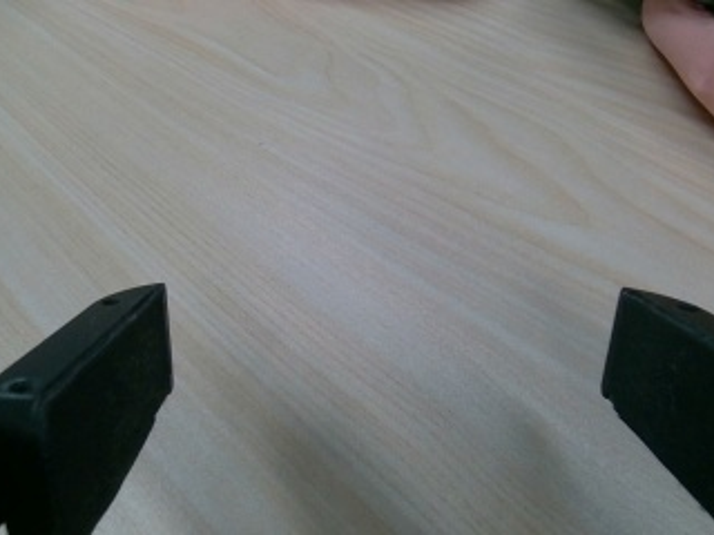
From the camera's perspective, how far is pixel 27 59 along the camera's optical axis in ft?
0.69

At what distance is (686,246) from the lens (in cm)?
14.4

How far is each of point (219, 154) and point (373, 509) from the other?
0.13 metres

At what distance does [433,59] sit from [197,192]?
0.11 m

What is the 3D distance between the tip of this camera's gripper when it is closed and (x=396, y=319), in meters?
0.03

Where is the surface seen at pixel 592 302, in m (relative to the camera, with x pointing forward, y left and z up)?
(0.136, -0.065, -0.010)

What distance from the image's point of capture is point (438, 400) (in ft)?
0.41

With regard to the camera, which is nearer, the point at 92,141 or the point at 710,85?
the point at 710,85

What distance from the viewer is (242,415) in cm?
12.4

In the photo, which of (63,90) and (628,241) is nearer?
(628,241)

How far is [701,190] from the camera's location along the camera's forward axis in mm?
154

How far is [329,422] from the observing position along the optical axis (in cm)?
12.2

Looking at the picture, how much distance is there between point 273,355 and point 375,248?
4.5 centimetres

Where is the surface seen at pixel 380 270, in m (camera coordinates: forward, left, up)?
(0.145, -0.007, -0.001)

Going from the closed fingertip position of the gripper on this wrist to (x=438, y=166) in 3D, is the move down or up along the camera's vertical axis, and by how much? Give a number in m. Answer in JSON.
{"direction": "up", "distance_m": 0.041}

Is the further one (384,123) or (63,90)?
(63,90)

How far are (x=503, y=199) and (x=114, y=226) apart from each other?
128 millimetres

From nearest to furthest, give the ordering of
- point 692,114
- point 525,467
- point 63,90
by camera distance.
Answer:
point 525,467, point 692,114, point 63,90

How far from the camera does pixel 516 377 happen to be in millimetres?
126

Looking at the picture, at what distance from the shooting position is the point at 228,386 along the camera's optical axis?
0.421 ft

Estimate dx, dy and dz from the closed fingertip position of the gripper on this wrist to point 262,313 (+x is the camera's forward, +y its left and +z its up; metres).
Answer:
(0.027, 0.032, -0.007)

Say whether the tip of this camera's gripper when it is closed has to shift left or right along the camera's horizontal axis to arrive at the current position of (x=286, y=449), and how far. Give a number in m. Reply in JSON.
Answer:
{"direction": "left", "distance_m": 0.022}

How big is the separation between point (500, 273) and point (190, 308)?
9.1cm

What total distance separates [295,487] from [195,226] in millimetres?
87

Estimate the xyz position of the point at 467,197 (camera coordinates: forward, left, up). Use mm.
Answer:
(158, -35, 23)

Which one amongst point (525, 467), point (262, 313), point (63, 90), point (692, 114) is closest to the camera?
point (525, 467)

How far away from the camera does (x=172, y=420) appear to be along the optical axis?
12.4cm
